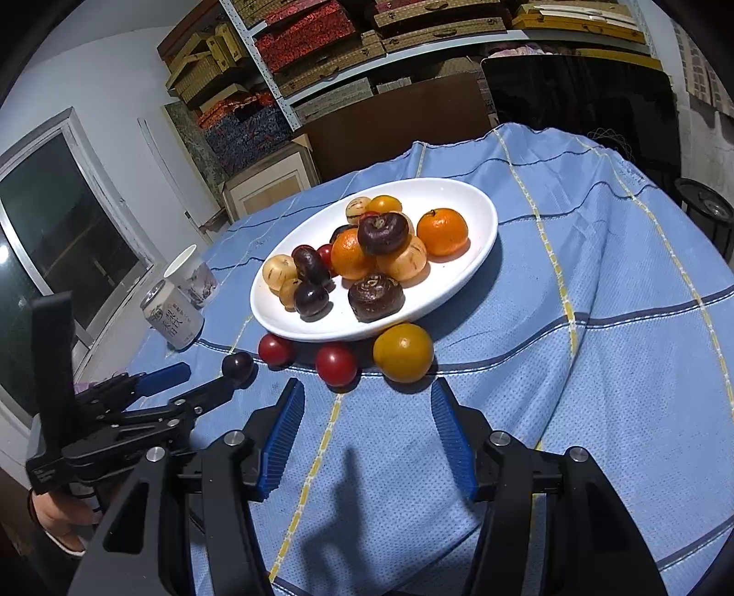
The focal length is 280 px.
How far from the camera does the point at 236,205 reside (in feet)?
4.651

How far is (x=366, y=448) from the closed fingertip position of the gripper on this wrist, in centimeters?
5.5

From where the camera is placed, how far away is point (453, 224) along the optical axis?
0.219 meters

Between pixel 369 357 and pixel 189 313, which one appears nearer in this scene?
pixel 369 357

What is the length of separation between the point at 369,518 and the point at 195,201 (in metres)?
1.719

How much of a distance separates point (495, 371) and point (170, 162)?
5.716 ft

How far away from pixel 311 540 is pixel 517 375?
15.1 centimetres

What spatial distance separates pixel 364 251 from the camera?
0.765 feet

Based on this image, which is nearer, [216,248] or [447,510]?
[447,510]

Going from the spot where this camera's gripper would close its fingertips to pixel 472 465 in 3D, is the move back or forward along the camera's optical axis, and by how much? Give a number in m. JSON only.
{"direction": "back", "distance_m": 0.061}

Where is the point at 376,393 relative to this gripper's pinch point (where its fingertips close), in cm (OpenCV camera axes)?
(0.4, 1.7, 5.4)

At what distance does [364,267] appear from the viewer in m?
0.243

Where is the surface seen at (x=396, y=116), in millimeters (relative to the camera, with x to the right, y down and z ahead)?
(118, -846, 1000)

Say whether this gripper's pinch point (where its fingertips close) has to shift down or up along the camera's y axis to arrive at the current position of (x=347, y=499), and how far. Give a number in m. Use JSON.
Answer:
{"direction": "down", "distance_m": 0.072}

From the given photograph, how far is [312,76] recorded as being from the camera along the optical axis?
3.027ft

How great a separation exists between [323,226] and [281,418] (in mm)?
310

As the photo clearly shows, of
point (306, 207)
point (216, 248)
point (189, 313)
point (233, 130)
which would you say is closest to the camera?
point (189, 313)

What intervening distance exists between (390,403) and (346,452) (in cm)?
4.2

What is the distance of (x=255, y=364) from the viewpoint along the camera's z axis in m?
0.250

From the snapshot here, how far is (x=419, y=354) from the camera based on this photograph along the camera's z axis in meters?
0.160

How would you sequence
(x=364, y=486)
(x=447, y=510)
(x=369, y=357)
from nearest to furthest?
(x=447, y=510), (x=364, y=486), (x=369, y=357)

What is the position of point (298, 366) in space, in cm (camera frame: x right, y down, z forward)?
(-5.9, 4.5, 22.8)

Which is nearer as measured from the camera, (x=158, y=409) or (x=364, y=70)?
(x=158, y=409)

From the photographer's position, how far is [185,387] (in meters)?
0.274

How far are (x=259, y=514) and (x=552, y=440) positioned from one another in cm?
18.6

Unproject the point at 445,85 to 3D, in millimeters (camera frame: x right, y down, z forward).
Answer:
(312, -933, 847)

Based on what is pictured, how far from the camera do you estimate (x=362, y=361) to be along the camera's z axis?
0.206 meters
